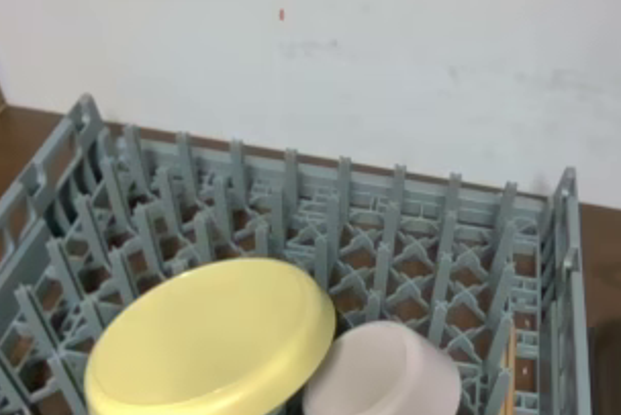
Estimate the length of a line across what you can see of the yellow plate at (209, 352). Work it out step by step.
Real span ≈ 17.1 cm
Opposite edges: (90, 412), (324, 295)
Span in pixels = sqrt((324 - 90)^2 + (412 - 295)^2) = 262 px
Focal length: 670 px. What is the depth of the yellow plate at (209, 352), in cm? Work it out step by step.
Depth = focal length * real span / span in pixels = 670 * 17.1 / 262 = 43.7 cm
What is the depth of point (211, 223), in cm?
65.7
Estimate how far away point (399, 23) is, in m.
0.638
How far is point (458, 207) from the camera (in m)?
0.701
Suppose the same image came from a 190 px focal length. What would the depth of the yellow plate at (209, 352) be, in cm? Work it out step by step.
Depth = focal length * real span / span in pixels = 190 * 17.1 / 262 = 12.4 cm
